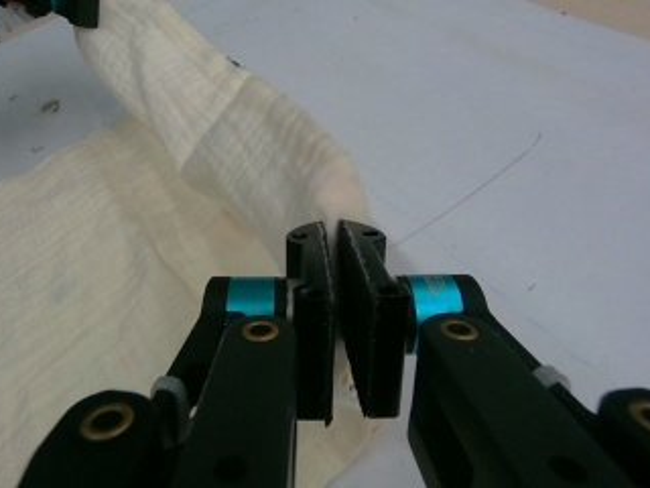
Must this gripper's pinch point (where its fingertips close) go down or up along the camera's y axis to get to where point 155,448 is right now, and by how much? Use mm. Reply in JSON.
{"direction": "down", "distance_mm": 19}

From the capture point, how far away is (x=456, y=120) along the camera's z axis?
0.895 feet

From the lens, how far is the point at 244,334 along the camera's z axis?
67 millimetres

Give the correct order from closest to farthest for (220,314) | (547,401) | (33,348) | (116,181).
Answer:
(547,401), (220,314), (33,348), (116,181)

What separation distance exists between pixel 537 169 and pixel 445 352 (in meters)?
0.206

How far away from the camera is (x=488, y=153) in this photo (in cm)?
25.3

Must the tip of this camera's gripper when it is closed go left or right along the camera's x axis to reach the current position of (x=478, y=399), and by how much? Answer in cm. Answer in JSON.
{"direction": "right", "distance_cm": 2.0}

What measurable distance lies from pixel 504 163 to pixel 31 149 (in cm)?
33.2

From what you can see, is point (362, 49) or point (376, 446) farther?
point (362, 49)

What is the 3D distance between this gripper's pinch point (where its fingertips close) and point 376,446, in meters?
0.093

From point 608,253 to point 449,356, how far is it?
7.07 inches

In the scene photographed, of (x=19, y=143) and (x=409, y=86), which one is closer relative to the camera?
(x=409, y=86)

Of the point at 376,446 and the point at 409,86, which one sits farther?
the point at 409,86

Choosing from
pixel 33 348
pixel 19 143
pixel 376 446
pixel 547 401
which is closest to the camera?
pixel 547 401

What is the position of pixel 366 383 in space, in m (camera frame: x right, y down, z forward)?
(0.007, 0.025, 0.081)

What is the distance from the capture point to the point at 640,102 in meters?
0.261

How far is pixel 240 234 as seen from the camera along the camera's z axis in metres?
0.241

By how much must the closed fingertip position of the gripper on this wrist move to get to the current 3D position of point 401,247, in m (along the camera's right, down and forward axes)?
(0.038, -0.005, 0.110)

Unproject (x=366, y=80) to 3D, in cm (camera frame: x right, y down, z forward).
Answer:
(2.8, -11.4, 31.0)

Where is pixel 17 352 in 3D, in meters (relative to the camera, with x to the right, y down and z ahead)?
(-0.159, 0.056, 0.214)

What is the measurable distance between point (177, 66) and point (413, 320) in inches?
7.36

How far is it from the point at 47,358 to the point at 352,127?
21.7 centimetres

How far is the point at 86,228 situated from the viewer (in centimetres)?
26.0

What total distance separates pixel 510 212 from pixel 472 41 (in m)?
0.158

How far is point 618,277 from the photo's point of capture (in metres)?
0.200

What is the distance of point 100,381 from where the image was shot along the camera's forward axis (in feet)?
0.653

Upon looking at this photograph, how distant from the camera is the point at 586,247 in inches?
8.30
